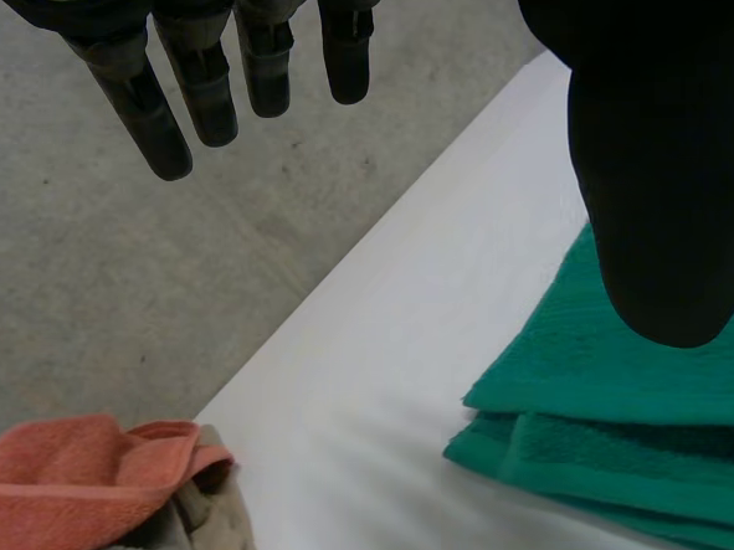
What's the z-distance of the orange cloth at pixel [65, 482] from the camera? Report lengths in meters. No need to be exact. Answer in a sentence.
The distance from the camera to the orange cloth at pixel [65, 482] comes out to 0.32 meters.
From where this photo was taken, how far away is the surface at [77, 450]? Report lengths in meters. No need to be exact. Answer in a sentence.
The distance between the lens and the surface at [77, 450] is 0.36 meters.
